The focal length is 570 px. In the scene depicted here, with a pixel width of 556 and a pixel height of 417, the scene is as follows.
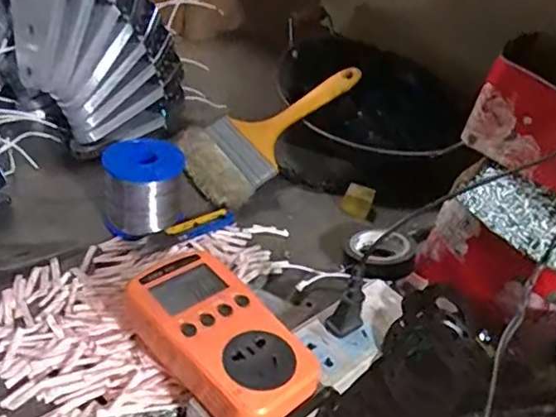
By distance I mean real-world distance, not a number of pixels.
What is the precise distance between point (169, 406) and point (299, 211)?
249mm

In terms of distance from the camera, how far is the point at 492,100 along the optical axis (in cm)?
49.7

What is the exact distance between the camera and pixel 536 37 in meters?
0.565

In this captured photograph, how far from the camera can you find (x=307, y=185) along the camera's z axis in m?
0.587

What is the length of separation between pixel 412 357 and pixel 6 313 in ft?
0.927

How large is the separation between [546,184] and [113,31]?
0.420 metres

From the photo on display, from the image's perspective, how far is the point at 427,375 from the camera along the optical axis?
374 millimetres

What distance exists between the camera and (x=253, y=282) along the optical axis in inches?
17.86

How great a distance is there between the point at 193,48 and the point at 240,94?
0.139 meters

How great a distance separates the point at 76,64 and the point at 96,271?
0.205 m

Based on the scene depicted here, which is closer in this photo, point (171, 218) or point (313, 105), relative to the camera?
point (171, 218)

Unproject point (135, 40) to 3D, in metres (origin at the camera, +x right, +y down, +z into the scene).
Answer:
(-0.138, -0.163, 0.552)

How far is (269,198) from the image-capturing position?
0.562 metres

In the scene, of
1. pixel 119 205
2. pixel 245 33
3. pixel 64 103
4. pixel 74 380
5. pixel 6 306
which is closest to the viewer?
pixel 74 380

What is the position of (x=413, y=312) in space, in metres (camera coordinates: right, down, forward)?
(0.099, 0.076, 0.414)

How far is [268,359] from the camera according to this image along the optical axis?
332mm

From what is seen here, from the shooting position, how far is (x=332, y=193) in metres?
0.587

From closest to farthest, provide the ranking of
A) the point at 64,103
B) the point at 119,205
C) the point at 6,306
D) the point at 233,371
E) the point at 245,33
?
the point at 233,371
the point at 6,306
the point at 119,205
the point at 64,103
the point at 245,33

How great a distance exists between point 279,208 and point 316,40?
27.0 centimetres

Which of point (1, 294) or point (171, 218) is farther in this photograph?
point (171, 218)

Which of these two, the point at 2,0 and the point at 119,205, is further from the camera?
the point at 2,0

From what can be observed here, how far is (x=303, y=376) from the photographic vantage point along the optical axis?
323 mm

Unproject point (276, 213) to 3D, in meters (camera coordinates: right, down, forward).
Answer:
(-0.002, 0.004, 0.546)
